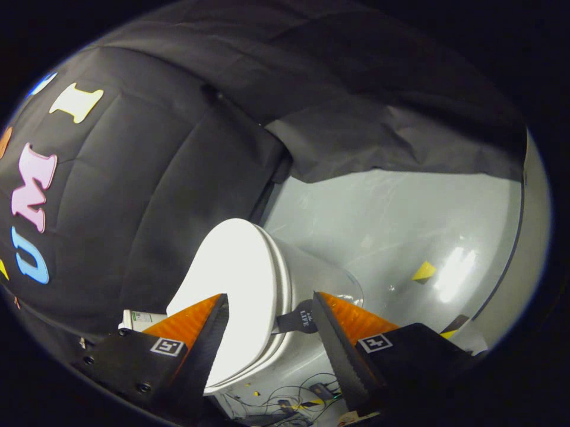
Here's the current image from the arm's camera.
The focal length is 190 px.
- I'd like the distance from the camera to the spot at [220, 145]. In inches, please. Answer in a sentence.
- The camera is separated from the spot at [220, 145] by 25.2in.
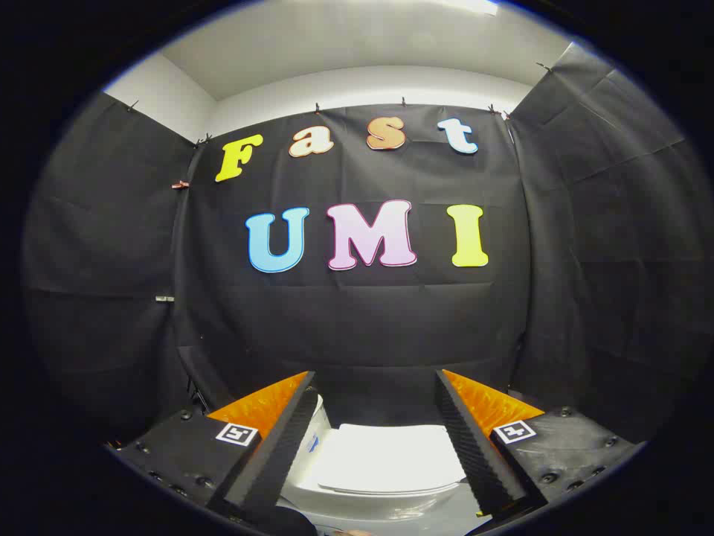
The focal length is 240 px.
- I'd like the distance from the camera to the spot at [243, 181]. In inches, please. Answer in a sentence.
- The camera is separated from the spot at [243, 181] by 45.3in.
